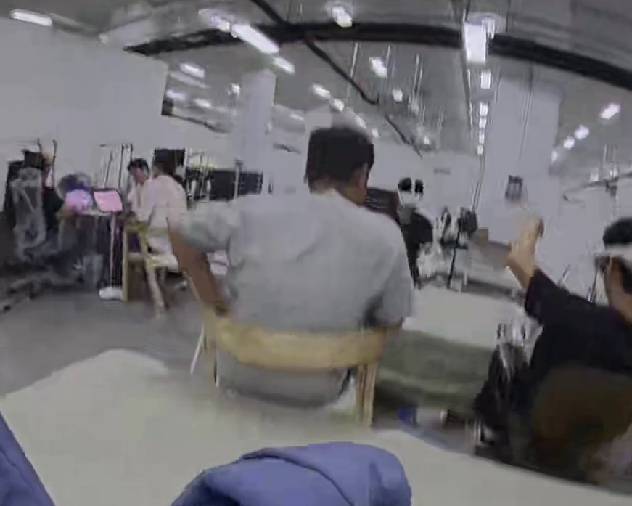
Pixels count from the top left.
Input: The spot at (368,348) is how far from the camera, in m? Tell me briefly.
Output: Depth: 1.106 meters.
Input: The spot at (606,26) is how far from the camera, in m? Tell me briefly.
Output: Depth: 5.161 meters.
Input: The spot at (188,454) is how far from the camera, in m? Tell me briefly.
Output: Depth: 0.819 meters.
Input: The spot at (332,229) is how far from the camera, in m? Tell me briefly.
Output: Depth: 1.057 meters.
